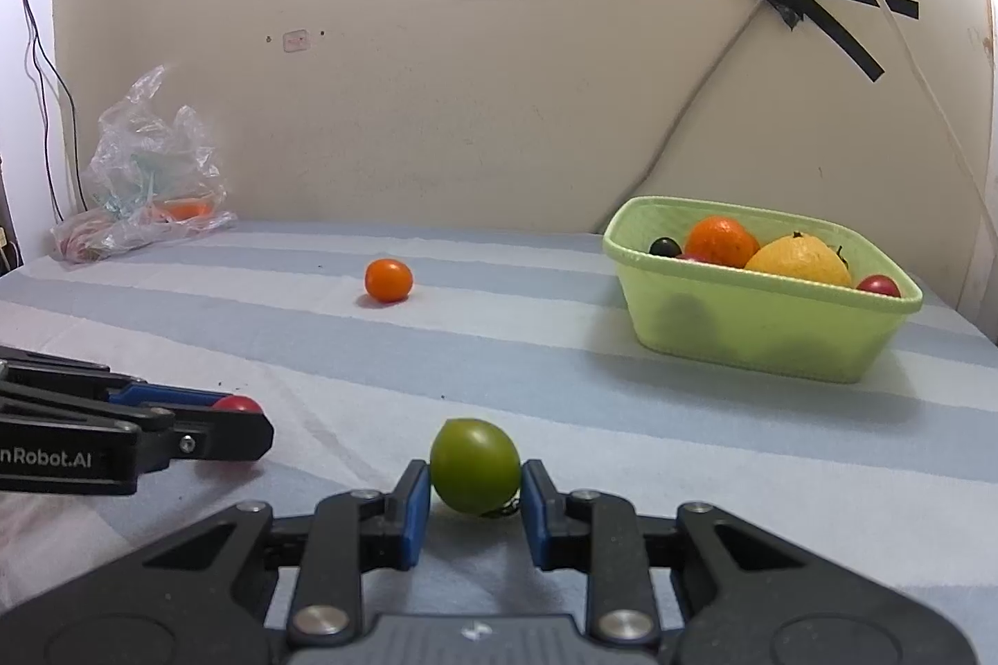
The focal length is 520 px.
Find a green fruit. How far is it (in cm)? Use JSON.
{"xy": [474, 467], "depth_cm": 13.8}
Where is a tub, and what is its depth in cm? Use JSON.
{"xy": [762, 321], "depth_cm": 21.4}
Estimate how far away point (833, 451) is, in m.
0.176
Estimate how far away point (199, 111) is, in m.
0.573
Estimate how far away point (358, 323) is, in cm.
30.4
